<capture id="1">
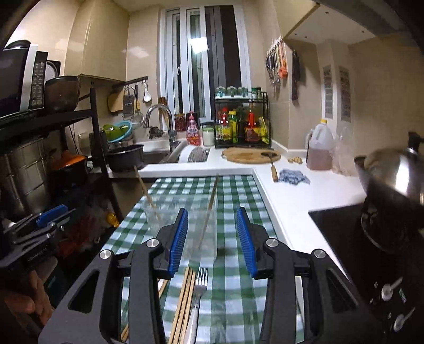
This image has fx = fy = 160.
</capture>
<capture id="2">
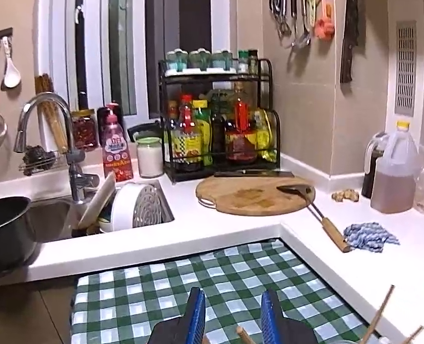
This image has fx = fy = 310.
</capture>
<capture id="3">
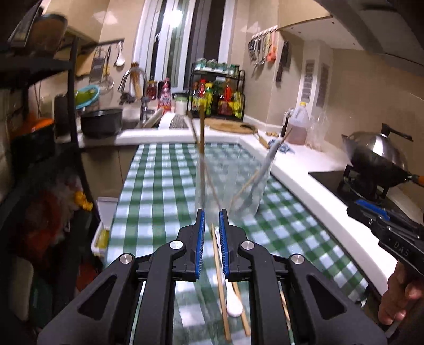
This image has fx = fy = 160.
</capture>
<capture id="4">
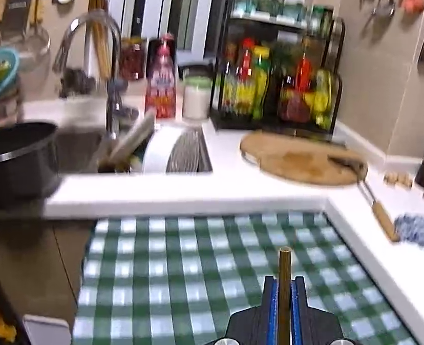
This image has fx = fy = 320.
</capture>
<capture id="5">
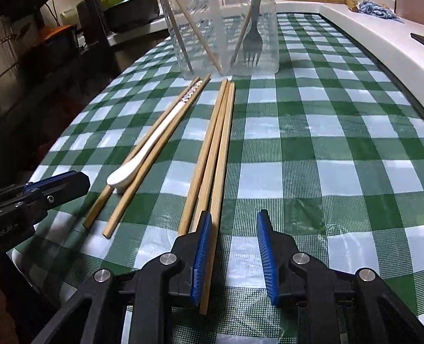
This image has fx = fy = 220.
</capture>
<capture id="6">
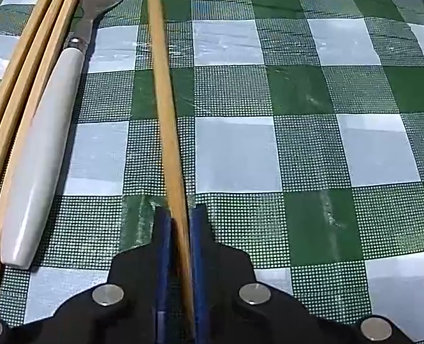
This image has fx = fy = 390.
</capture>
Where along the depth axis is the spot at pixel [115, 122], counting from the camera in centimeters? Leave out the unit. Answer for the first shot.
128.2
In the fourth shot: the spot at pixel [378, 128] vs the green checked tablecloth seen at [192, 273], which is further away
spot at pixel [378, 128]
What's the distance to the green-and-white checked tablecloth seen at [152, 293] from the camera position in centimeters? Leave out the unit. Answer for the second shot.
55.6
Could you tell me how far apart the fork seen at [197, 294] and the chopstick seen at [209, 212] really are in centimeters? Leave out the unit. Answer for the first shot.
17.2
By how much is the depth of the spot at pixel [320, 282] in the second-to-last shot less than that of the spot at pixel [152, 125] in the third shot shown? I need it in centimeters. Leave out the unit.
80.2
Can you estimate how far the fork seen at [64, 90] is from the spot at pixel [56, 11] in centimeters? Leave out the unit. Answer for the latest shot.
6.7
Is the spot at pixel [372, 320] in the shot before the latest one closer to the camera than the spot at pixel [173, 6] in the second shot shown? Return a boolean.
True
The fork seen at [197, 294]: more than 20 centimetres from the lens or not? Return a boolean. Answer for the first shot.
True
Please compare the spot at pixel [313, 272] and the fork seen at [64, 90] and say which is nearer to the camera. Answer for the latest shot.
spot at pixel [313, 272]
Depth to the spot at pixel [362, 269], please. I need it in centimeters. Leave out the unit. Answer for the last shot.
12.3
